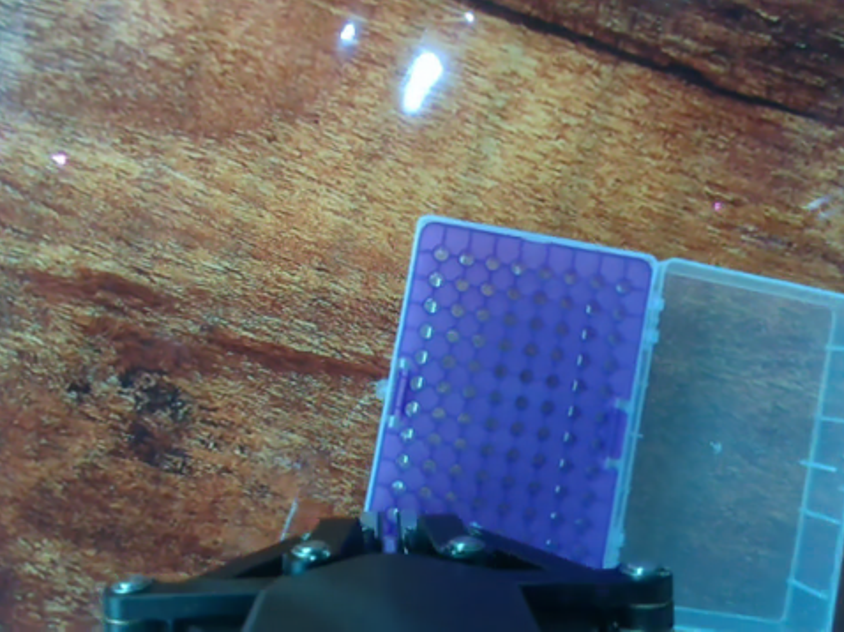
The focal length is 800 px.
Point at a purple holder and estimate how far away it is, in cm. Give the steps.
Pixel: (512, 373)
Endpoints: (393, 368), (626, 411)
Apparent span = sqrt((626 - 393)^2 + (411 - 368)^2) = 237 px
Physical span: about 7.9 cm
Distance from the camera = focal length * physical span / apparent span = 800 * 7.9 / 237 = 26.7 cm
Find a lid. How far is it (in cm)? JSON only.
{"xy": [753, 470], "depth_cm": 30.8}
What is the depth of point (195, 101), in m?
0.32
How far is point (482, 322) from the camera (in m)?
0.27
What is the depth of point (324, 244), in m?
0.32
